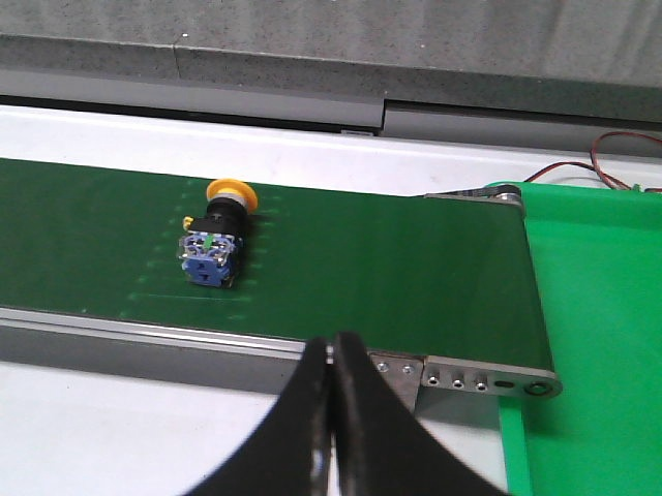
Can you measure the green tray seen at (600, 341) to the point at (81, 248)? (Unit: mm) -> About 394 mm.
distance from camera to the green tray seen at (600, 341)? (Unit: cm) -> About 39.6 cm.
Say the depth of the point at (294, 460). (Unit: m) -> About 0.068 m.
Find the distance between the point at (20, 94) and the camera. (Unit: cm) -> About 60.9 cm.
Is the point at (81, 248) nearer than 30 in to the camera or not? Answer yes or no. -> Yes.
